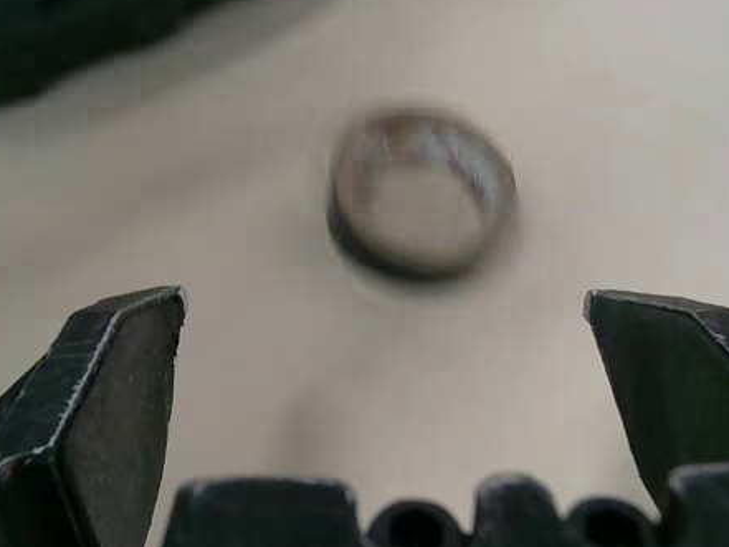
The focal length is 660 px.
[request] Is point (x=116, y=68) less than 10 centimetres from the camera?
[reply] No
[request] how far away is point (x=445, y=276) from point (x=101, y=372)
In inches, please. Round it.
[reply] Estimated: 4 inches.
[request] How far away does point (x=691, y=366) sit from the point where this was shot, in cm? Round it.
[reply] Somewhere near 8 centimetres.
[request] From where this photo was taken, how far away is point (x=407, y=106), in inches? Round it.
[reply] Around 7 inches.
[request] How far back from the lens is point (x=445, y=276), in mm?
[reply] Looks like 168 millimetres.
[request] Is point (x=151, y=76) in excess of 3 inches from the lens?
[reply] Yes
